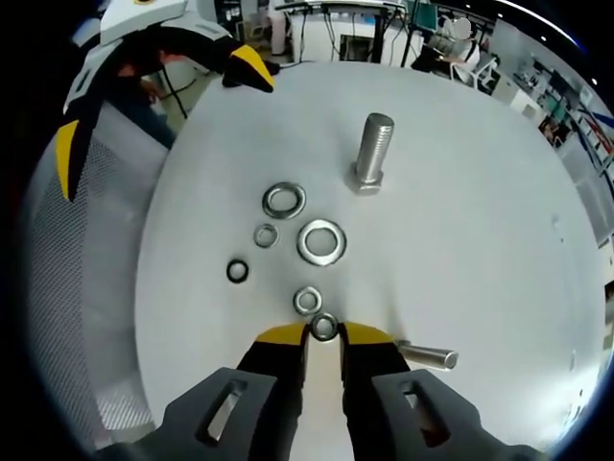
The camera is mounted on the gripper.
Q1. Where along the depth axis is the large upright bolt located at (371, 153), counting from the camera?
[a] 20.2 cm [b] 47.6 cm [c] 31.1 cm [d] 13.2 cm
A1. d

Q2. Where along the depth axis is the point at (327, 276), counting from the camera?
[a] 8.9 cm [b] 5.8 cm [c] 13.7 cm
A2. c

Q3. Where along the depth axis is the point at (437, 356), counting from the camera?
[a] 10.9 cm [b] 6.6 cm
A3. b

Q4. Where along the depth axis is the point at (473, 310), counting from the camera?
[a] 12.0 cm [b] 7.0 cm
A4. a

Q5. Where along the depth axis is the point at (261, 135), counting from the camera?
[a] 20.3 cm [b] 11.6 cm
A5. a

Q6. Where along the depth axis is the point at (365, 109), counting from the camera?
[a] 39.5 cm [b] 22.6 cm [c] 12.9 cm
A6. b

